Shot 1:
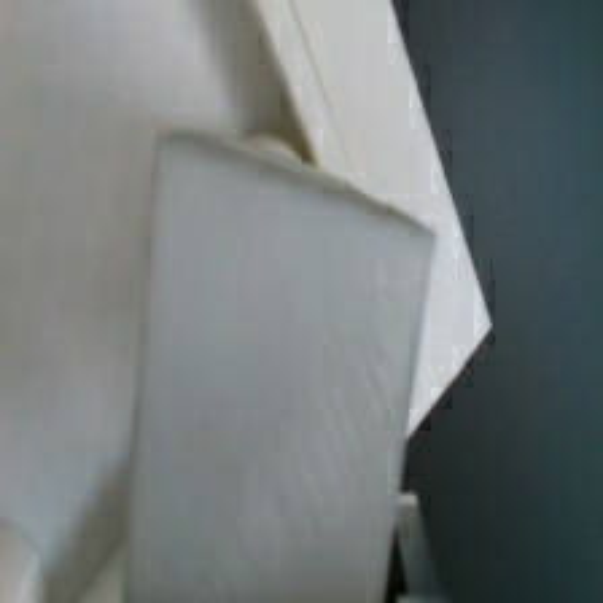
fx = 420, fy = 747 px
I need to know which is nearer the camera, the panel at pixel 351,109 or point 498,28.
The panel at pixel 351,109.
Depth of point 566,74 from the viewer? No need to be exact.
Approximately 6 inches.
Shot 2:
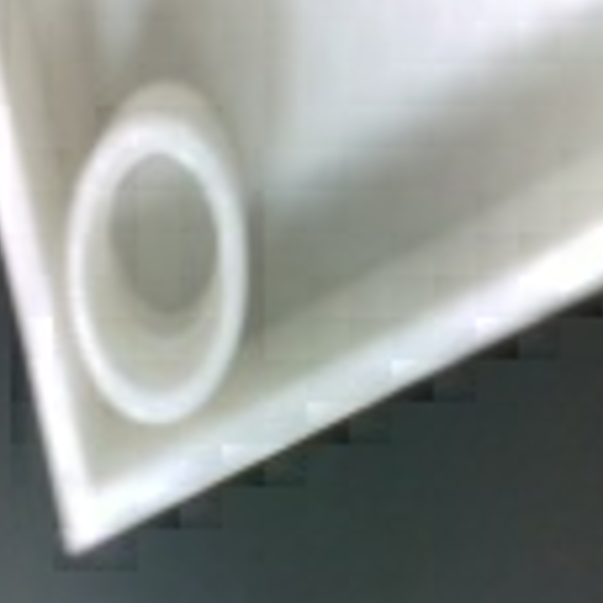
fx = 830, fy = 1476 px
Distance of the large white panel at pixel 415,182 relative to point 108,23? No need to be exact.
Approximately 3 inches.
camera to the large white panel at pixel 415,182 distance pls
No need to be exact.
Approximately 7 inches.
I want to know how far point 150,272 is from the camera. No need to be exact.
Approximately 7 inches.
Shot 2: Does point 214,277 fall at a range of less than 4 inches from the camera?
No.
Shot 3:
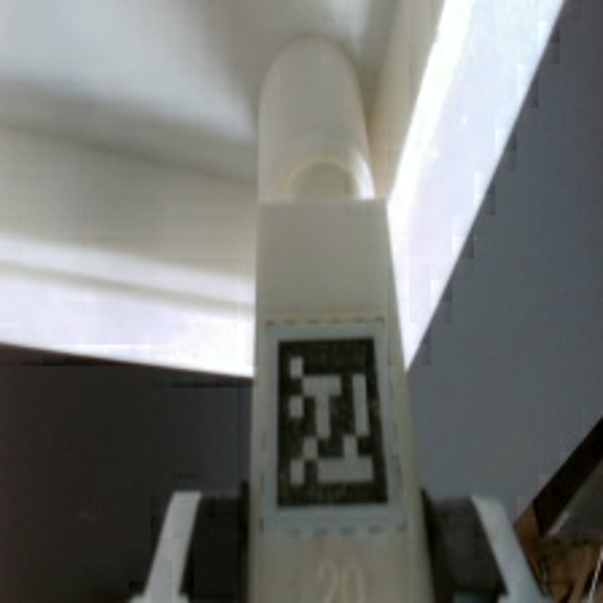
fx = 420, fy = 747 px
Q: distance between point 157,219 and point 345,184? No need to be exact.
Approximately 2 inches.
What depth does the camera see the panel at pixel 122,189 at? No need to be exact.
Approximately 5 inches.
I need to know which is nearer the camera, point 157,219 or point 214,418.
Point 157,219.
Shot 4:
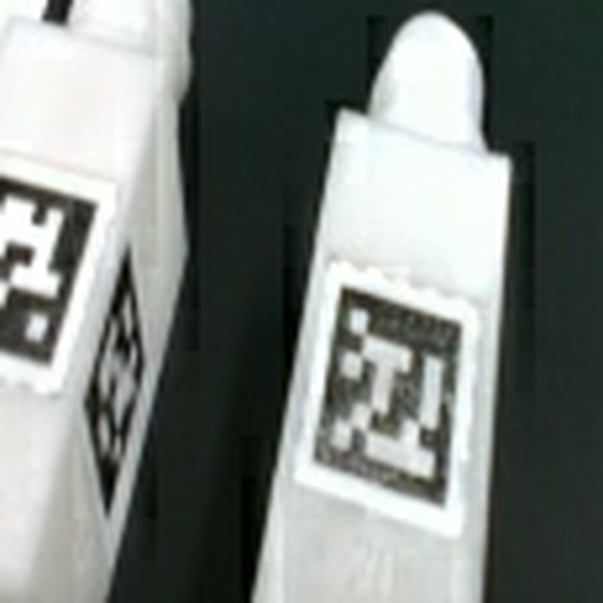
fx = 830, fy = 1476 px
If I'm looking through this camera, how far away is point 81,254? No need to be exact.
Approximately 5 inches.
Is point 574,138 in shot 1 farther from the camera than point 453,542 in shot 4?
Yes.
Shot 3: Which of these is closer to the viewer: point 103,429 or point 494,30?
Point 494,30.
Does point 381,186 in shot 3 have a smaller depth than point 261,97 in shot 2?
Yes.
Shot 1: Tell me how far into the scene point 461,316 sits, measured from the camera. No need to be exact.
Approximately 5 inches.
